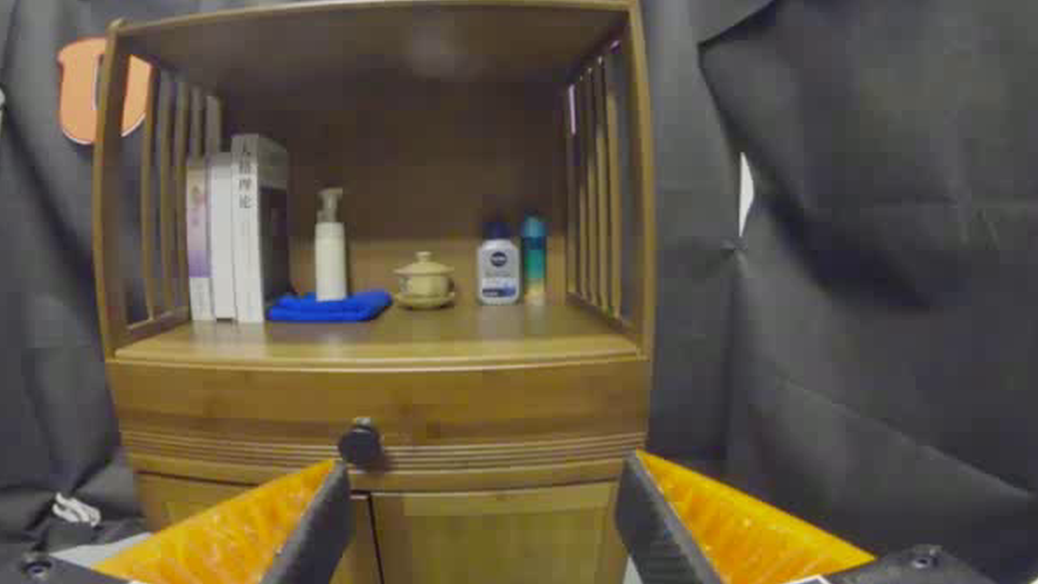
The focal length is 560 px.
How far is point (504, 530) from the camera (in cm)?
51.4
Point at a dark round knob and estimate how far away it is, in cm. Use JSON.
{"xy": [364, 443], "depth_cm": 46.6}
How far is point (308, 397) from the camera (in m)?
0.492
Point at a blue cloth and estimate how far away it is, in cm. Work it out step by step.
Pixel: (294, 308)
Edge pixels: (267, 312), (388, 304)
Size in the image = √((388 - 267)² + (312 - 304)²) = 121 px
Physical size ≈ 16.2 cm
Depth = focal length · physical size / size in the image = 560 · 16.2 / 121 = 75.0 cm
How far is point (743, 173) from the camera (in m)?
1.142
